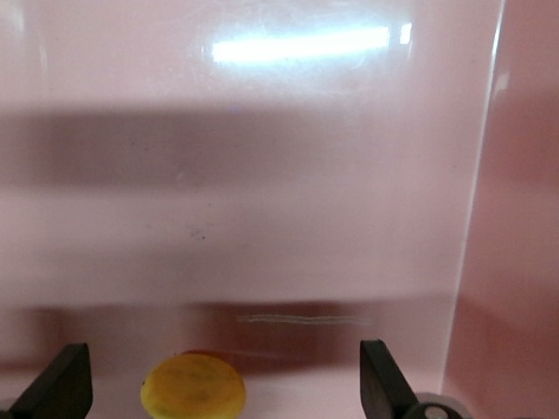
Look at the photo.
lateral offset of the button @ column 192, row 398 from the gripper fingers in mm?
-> 12 millimeters to the left
Point the gripper at the button @ column 192, row 398: going by the camera picture, up or down?
(a) up
(b) down
-> (b) down
Guess how far the button @ column 192, row 398 is from the lens.
(a) 41 millimeters
(b) 82 millimeters
(c) 164 millimeters
(d) 21 millimeters
-> (c) 164 millimeters
